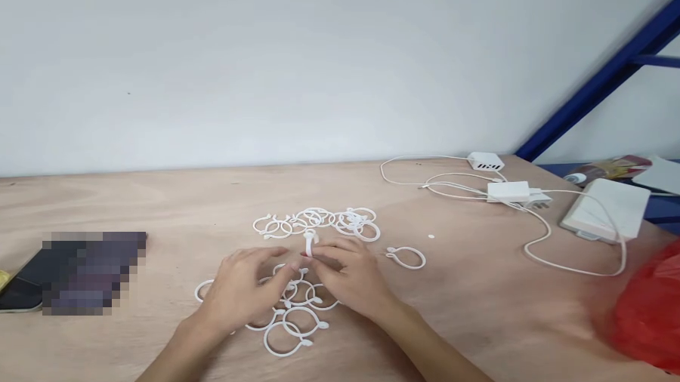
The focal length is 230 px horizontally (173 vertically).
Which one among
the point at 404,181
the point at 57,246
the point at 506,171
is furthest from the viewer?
the point at 506,171

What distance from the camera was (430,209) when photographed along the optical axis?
1.653ft

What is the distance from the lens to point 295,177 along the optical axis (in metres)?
0.54

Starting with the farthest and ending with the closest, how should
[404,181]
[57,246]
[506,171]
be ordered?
[506,171]
[404,181]
[57,246]

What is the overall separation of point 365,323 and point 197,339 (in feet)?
0.63

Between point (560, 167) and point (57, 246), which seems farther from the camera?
point (560, 167)

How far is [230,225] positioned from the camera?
37.1 centimetres

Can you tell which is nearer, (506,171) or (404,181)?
(404,181)

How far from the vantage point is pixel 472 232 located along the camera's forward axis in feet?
1.51

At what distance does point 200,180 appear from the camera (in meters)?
0.48

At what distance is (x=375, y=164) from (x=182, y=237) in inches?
19.58

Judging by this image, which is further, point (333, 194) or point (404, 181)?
point (404, 181)

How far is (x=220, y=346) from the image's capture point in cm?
20.7

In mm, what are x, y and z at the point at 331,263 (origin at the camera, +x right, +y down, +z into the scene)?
(-9, 115, 274)

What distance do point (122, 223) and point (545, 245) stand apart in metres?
0.71

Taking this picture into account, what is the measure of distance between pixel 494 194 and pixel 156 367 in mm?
611

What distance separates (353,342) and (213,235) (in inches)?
11.00

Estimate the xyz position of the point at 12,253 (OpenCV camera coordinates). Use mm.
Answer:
(-515, 123, 236)

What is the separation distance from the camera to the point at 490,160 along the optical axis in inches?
26.98

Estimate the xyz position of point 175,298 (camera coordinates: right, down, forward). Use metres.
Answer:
(-0.210, 0.185, 0.239)

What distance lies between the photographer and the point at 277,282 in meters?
0.23

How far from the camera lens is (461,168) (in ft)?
2.19

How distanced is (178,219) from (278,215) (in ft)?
0.60
